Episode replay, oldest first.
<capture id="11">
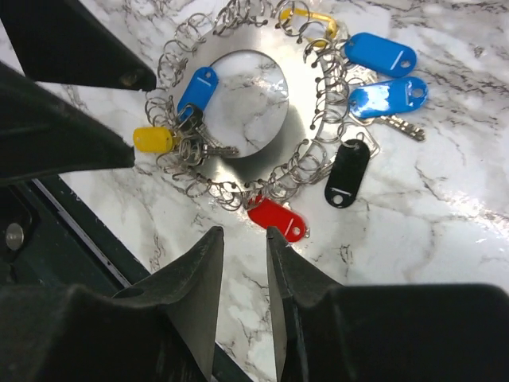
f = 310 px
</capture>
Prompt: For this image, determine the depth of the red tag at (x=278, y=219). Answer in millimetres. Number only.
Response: 231

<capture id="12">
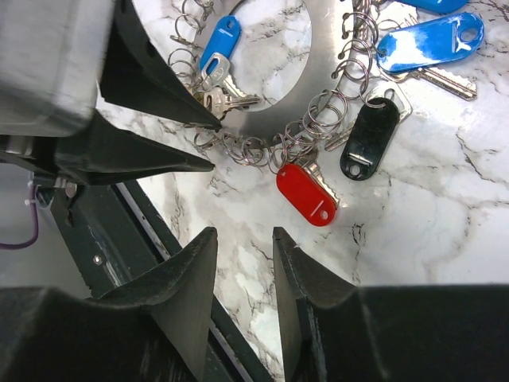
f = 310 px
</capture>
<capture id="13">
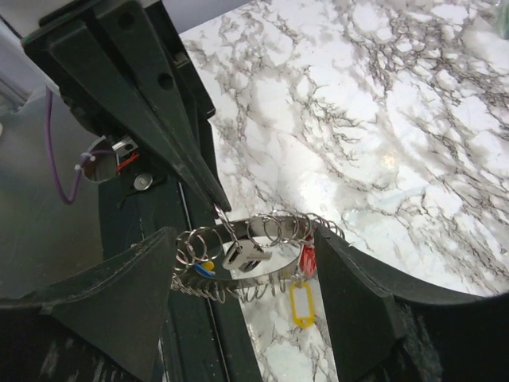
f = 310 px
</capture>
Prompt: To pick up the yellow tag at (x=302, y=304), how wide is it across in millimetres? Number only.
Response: 25

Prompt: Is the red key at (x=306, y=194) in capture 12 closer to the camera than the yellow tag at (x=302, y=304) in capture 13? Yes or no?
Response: Yes.

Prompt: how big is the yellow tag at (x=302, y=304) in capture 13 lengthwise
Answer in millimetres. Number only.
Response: 47

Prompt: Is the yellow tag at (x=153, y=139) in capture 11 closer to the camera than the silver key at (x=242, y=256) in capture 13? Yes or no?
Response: No.

